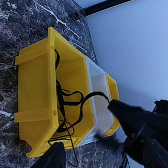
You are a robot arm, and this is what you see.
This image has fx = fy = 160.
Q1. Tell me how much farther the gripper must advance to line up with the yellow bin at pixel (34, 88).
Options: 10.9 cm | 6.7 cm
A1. 10.9 cm

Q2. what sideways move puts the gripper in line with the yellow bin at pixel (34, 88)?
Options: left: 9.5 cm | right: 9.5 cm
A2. left: 9.5 cm

